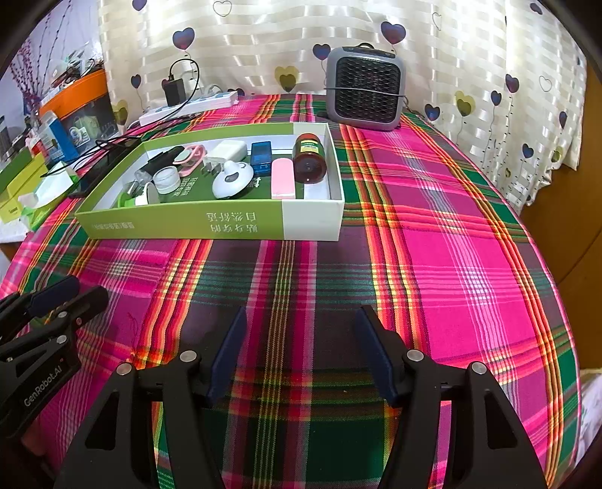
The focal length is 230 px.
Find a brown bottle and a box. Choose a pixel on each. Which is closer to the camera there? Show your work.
Brown bottle: pixel (308, 151), depth ≈ 18.0 cm
Box: pixel (312, 218), depth ≈ 14.2 cm
Comparison: 14.2 < 18.0
Answer: box
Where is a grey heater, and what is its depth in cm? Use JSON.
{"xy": [364, 78], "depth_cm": 24.6}
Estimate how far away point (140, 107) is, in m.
0.45
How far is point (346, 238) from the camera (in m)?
0.16
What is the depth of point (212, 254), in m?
0.15
